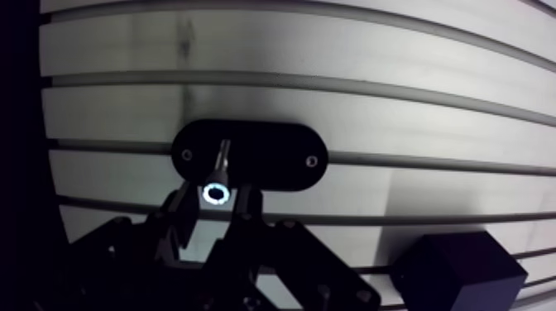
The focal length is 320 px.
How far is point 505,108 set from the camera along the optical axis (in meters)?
0.212

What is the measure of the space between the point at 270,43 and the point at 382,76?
7.7 cm

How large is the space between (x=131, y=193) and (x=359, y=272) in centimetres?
19.9

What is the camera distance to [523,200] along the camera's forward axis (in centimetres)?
23.7

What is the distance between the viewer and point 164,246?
11.7 cm

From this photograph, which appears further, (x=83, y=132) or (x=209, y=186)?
(x=83, y=132)

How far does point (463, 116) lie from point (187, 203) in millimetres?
203

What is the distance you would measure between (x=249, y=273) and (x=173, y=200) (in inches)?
2.85

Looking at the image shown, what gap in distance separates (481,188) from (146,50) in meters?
0.283

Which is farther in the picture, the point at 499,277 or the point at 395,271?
the point at 395,271

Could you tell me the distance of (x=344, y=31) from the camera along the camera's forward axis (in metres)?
0.188

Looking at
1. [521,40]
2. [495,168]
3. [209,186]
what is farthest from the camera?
[495,168]

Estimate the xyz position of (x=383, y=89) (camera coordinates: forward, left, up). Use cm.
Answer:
(20.7, -7.6, 5.2)

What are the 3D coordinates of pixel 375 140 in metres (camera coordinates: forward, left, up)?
(0.214, -0.070, 0.017)

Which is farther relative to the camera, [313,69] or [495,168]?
[495,168]

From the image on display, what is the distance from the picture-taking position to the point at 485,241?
229 mm

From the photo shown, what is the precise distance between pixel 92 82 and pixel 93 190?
3.34 inches

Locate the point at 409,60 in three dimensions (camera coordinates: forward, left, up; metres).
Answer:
(0.195, -0.092, 0.071)

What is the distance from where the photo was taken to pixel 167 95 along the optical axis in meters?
0.200

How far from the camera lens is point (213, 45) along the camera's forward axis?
0.623 ft

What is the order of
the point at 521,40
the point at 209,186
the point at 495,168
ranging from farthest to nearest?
1. the point at 495,168
2. the point at 521,40
3. the point at 209,186

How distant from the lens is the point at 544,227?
250 millimetres

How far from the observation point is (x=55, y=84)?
0.652 ft
